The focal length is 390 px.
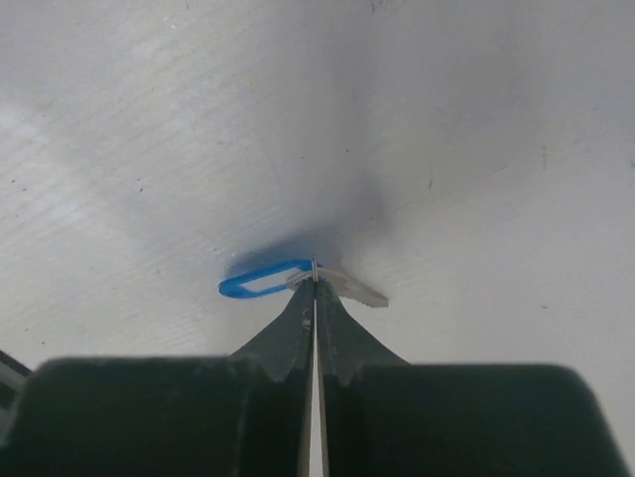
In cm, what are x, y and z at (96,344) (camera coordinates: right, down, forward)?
(-11.4, 5.2, 19.8)

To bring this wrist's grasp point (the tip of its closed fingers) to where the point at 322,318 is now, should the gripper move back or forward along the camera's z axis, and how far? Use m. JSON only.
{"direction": "back", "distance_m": 0.046}

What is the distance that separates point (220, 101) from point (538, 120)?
0.368 ft

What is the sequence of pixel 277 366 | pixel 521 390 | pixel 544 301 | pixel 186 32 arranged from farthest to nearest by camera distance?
pixel 544 301 → pixel 186 32 → pixel 277 366 → pixel 521 390

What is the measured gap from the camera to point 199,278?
174 millimetres

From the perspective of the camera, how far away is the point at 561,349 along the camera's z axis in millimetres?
214

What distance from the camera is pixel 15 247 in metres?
0.161

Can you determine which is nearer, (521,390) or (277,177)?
(521,390)

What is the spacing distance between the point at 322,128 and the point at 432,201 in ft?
0.175

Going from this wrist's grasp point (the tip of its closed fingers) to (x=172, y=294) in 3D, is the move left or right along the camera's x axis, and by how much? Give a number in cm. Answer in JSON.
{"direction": "left", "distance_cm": 6.7}

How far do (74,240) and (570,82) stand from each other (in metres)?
0.197

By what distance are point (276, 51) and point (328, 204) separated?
58 millimetres

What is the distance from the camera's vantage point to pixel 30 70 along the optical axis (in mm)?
122

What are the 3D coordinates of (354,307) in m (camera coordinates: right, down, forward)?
(0.017, 0.031, 0.188)

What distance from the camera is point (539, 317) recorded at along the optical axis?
0.198m

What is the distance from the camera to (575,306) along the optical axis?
195mm

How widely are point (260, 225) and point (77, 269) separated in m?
0.085

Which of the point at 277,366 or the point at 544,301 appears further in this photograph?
the point at 544,301

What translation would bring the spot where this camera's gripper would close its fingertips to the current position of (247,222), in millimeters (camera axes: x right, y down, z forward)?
(-28, -26, 8)

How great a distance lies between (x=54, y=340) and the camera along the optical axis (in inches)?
7.69

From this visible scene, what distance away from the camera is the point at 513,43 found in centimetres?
12.3

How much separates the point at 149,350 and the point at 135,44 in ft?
0.484

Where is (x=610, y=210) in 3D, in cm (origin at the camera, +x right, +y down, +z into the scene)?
(12.3, -1.4, 16.1)

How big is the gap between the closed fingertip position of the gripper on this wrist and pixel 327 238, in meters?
0.025

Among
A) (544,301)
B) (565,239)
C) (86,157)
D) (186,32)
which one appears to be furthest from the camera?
(544,301)

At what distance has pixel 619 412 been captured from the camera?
0.839 feet

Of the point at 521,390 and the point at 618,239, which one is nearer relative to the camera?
the point at 521,390
